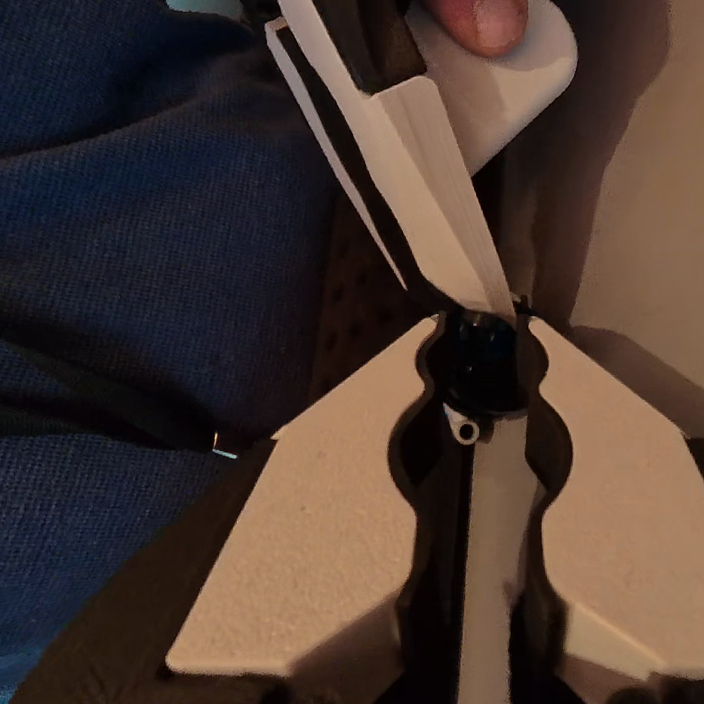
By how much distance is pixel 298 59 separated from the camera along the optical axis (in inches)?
6.69

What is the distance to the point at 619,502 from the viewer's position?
7.6 cm

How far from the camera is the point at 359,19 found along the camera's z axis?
0.120 m

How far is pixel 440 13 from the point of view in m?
0.133

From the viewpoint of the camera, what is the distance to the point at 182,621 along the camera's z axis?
0.235ft

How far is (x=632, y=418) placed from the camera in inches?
3.54

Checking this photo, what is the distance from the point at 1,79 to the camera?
0.257 m

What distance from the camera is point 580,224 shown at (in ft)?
0.549
